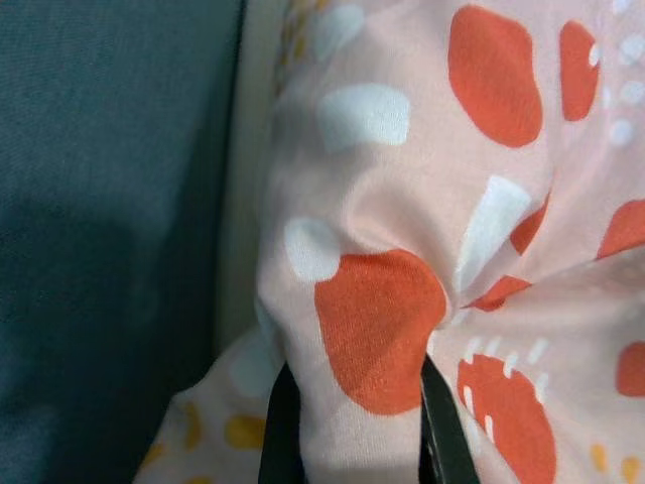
closest between the spot at (341, 425) and the spot at (157, 214) ... the spot at (341, 425)
closest between the patterned pillowcase located at (423, 251) and the spot at (461, 355) ... the patterned pillowcase located at (423, 251)
closest between the spot at (612, 226) and the spot at (276, 310) ... the spot at (276, 310)
